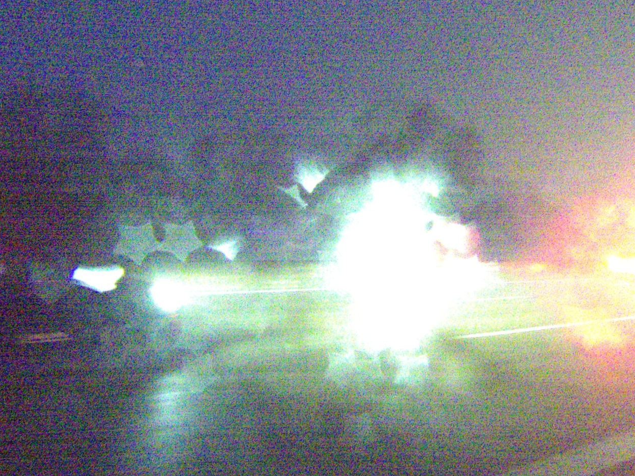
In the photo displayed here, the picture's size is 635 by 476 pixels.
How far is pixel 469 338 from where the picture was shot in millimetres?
7722

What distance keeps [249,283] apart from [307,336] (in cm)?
778

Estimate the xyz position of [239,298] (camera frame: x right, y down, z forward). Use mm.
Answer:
(-1858, 1393, 12069)

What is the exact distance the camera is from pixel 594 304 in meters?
12.2

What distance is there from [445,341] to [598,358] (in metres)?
2.05

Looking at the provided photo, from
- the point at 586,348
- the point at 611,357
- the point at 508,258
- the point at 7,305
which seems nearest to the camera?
the point at 7,305

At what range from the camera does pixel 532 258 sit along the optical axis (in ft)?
73.2

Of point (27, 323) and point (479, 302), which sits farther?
point (479, 302)

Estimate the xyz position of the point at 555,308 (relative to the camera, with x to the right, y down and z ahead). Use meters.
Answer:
(5.48, 1.55, 11.31)

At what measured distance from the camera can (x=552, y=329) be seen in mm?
8596

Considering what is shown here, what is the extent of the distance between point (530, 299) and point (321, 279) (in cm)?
654

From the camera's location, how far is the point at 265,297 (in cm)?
1236

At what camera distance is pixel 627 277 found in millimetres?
20250

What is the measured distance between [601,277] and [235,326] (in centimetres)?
1770

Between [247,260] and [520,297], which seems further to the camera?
[247,260]

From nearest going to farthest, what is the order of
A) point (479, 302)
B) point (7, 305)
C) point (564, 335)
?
point (7, 305)
point (564, 335)
point (479, 302)

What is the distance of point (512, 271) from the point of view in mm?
21653

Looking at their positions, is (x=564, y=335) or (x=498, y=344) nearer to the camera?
(x=498, y=344)

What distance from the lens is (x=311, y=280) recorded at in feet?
53.7

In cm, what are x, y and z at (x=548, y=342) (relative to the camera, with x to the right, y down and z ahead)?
(352, 154, 749)

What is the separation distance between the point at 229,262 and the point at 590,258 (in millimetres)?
15407

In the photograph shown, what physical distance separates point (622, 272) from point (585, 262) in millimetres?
1478

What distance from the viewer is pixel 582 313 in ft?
34.0
